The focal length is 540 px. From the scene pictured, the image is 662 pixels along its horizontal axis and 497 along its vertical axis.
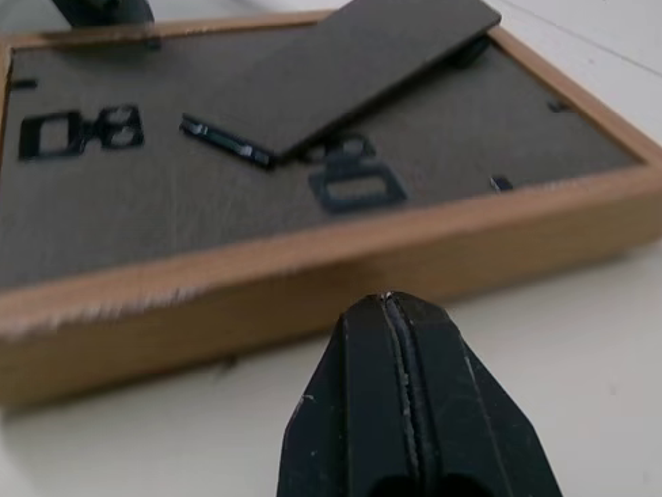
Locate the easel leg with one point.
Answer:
[353, 63]

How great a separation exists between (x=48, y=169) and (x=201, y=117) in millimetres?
40

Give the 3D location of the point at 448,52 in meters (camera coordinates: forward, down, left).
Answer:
(0.178, -0.065, -0.039)

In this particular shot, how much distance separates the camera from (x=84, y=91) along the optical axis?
159mm

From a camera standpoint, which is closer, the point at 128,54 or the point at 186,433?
the point at 186,433

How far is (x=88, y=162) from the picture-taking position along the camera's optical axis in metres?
0.132

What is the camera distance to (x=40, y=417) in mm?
102

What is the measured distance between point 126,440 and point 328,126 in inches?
3.54

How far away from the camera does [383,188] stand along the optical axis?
12.9 centimetres

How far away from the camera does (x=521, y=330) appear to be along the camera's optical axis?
0.406ft

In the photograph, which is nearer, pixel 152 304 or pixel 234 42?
pixel 152 304

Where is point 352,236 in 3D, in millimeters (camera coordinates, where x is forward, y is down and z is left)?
(112, -2, -4)

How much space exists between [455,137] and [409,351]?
0.304ft

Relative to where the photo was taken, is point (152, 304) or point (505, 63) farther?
point (505, 63)

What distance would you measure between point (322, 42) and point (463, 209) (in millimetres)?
88

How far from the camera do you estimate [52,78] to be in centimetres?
16.3

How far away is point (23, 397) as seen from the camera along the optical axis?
0.100m

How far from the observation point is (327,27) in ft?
0.606
